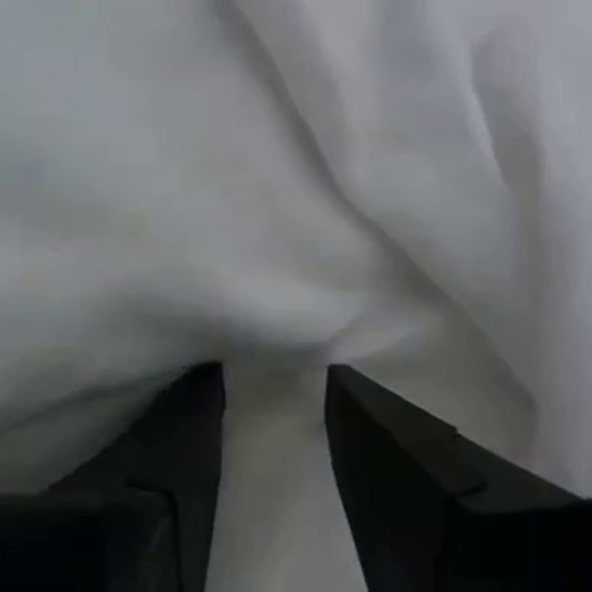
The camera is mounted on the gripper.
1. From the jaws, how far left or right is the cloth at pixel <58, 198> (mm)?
In the left-right direction, the cloth at pixel <58, 198> is displaced from the claw by 41 mm to the left.
